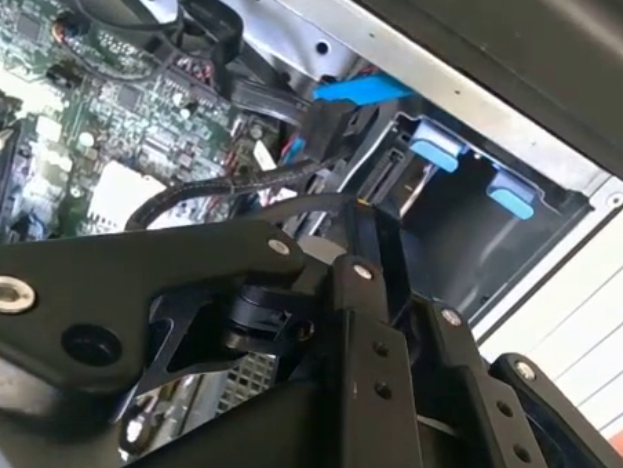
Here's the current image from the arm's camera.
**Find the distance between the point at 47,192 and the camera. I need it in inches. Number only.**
14.5

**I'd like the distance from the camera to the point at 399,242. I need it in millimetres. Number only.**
150

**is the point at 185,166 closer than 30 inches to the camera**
yes

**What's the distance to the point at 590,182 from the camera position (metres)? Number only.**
0.161

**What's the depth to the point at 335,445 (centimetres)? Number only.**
7.1

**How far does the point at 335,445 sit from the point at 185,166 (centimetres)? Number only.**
29.6

